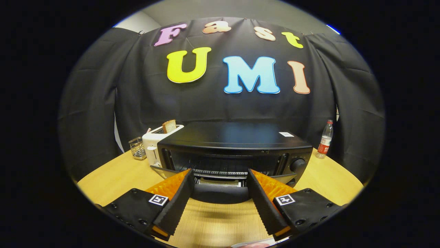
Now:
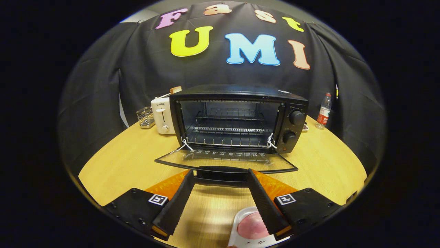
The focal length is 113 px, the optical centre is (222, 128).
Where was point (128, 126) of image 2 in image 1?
[122, 150]
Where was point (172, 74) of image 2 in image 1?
[167, 102]
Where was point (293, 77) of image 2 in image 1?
[293, 104]
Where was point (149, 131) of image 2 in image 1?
[142, 163]
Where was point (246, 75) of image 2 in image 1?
[245, 106]
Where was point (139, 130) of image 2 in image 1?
[132, 159]
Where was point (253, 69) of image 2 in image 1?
[252, 99]
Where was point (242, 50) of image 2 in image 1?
[241, 76]
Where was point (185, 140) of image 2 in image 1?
hidden
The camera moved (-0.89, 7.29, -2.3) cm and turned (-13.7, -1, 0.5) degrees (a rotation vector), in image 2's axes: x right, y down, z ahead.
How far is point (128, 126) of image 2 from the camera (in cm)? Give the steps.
In image 1: (122, 150)
Lens distortion: too large to triangulate
Estimated depth: about 73.0 cm
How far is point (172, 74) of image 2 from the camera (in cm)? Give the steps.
In image 1: (167, 102)
Lens distortion: too large to triangulate
Estimated depth: about 62.2 cm
